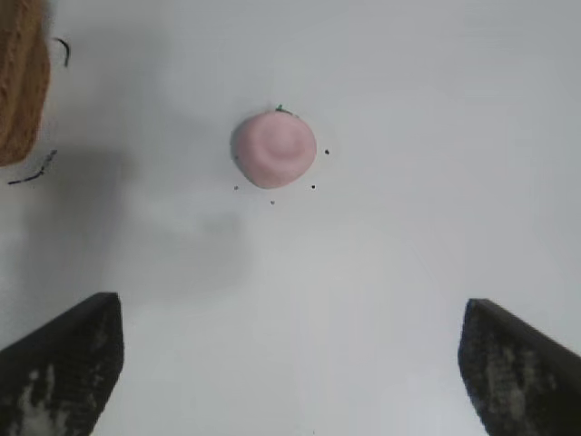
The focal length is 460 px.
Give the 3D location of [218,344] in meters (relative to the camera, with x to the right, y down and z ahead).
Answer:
(-0.060, 0.109, 0.372)

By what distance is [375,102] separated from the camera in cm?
44.2

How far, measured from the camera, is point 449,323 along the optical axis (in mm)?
375

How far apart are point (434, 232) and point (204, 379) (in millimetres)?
223

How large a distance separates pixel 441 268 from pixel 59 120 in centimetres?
36.9

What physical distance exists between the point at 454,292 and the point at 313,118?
0.650ft

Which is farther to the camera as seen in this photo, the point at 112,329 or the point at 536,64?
the point at 536,64

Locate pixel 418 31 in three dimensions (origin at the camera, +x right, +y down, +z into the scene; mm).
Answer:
(125, -177, 471)

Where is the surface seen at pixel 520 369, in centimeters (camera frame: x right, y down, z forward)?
(4.6, 3.3, 9.5)

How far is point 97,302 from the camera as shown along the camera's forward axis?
107 mm

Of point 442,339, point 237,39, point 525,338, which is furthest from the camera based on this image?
point 237,39

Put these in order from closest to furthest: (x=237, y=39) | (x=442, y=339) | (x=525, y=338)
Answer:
(x=525, y=338)
(x=442, y=339)
(x=237, y=39)

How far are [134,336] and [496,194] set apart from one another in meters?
0.327

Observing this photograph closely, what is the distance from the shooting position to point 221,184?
1.362 feet

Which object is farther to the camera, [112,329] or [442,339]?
[442,339]

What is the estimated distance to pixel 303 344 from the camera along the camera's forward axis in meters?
0.371

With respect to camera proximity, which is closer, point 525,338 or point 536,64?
point 525,338

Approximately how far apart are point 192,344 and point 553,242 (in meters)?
0.311

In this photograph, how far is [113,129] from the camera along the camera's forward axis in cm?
43.5

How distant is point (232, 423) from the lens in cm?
35.5

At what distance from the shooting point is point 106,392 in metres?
0.112

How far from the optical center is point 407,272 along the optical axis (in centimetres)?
38.8

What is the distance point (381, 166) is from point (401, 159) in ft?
0.065
